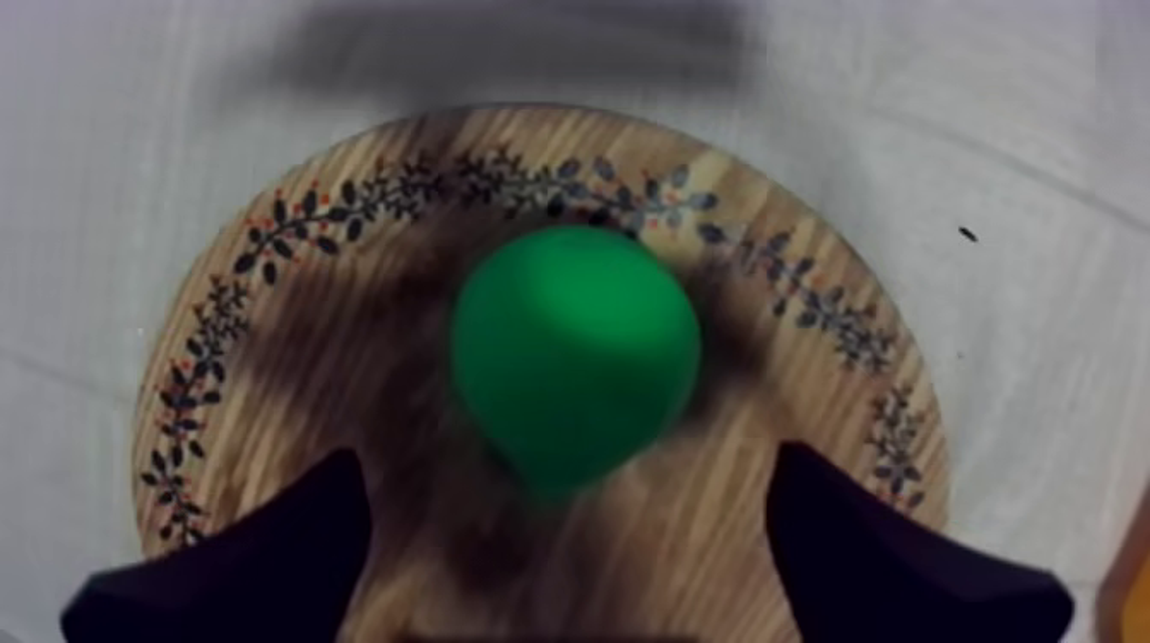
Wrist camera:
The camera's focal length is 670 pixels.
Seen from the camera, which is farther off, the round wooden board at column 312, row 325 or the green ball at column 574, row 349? The round wooden board lies farther out.
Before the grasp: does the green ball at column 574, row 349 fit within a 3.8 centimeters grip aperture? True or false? false
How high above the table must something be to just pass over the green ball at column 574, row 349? It reaches 6.0 centimeters.
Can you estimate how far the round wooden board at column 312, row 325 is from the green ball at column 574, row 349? Somewhere around 10.0 centimeters.
